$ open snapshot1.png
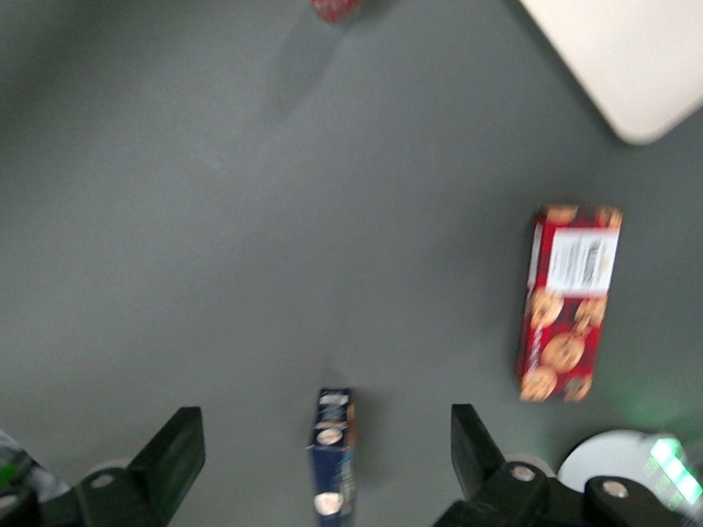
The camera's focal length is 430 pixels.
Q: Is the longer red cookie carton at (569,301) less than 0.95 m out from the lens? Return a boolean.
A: true
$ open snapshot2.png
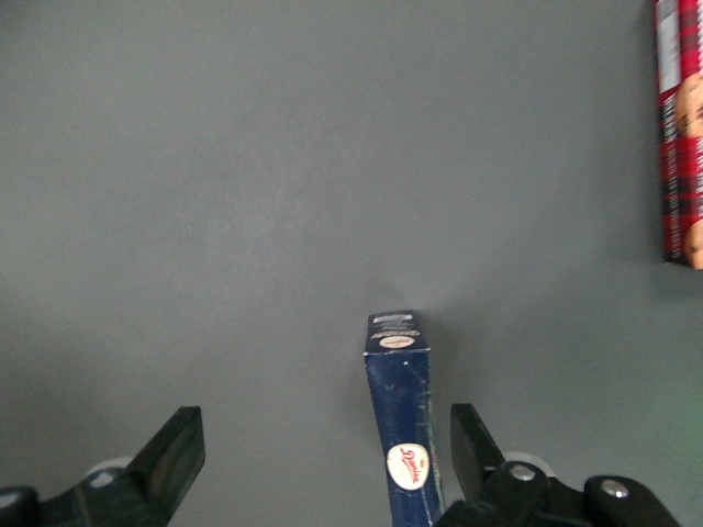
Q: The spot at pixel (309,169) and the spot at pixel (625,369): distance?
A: around 0.388 m
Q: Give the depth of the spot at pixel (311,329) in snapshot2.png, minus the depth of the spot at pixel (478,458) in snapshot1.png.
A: 0.351 m
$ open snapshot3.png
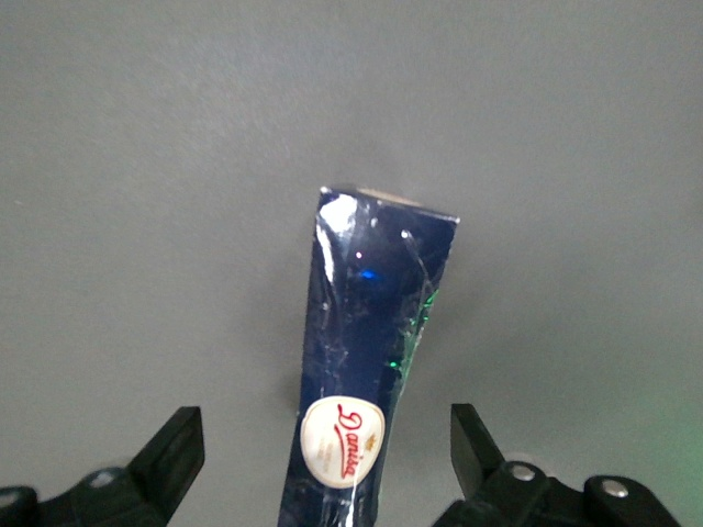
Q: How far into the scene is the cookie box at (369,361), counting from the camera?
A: around 0.150 m
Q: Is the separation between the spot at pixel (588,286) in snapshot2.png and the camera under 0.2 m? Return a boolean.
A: false
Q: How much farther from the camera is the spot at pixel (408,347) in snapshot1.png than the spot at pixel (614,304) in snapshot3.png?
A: 0.232 m
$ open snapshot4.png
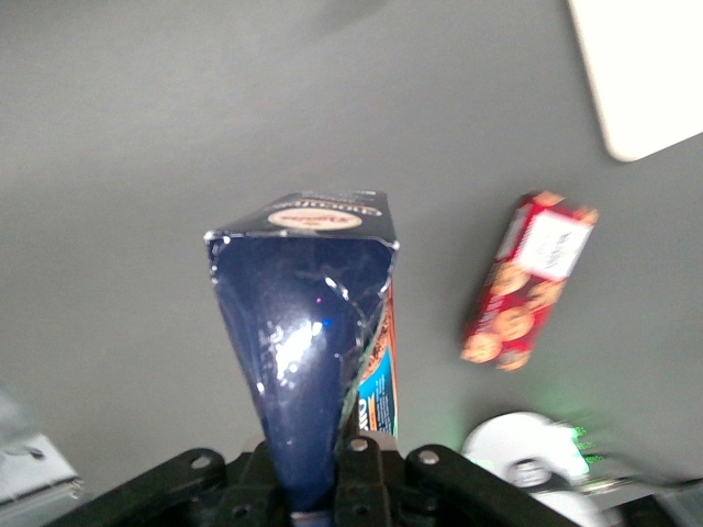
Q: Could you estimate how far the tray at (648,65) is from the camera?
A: around 0.460 m
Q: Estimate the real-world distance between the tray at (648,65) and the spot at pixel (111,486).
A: around 0.917 m
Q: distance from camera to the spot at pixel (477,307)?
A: around 0.556 m
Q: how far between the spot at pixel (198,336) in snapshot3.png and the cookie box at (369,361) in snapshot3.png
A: around 0.149 m
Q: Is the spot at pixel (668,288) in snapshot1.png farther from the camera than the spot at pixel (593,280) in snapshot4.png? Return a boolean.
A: false
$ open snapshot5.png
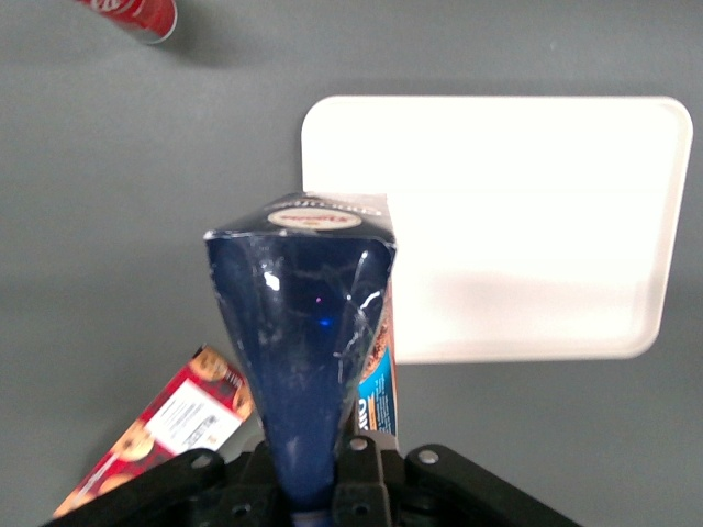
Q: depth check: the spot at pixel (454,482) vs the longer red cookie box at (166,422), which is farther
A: the longer red cookie box at (166,422)
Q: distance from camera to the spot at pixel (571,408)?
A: around 0.464 m
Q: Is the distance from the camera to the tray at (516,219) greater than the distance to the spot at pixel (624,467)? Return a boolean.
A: false
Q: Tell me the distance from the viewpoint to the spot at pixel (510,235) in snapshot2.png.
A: around 0.436 m
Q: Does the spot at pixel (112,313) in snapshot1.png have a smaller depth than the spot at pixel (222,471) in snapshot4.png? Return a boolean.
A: false
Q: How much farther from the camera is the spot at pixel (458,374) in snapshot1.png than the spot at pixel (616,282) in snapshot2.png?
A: 0.074 m
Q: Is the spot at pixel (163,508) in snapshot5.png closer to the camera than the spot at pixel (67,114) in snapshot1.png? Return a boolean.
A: true
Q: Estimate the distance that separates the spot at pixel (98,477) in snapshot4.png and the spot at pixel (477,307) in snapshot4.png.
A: around 0.625 m
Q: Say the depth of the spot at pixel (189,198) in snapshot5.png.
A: around 0.398 m
